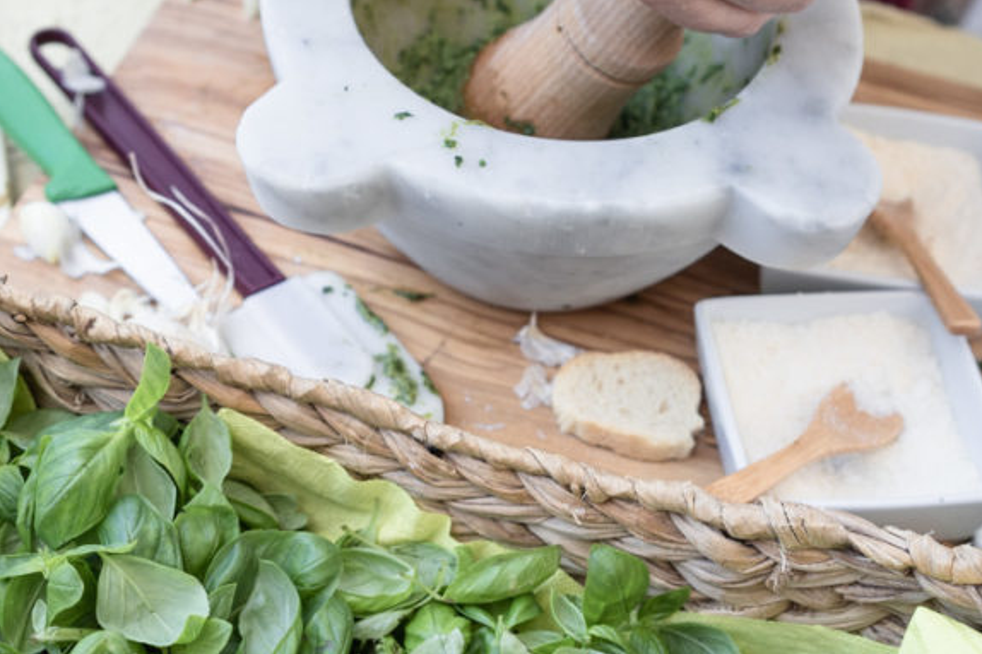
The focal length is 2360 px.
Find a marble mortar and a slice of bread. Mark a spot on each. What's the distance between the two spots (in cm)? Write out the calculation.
Marble mortar: at (512, 187), depth ≈ 81.5 cm
Slice of bread: at (628, 401), depth ≈ 88.5 cm
Gap in the image plane ≈ 8.7 cm
Depth gap = 88.5 - 81.5 = 7.0 cm
Distance = sqrt(gap in the image plane^2 + depth gap^2) = sqrt(8.7^2 + 7.0^2) = 11.2 cm
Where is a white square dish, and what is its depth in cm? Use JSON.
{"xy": [881, 377], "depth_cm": 88.8}
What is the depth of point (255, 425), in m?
0.767
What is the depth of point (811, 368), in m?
0.888
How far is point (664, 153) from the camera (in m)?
0.834
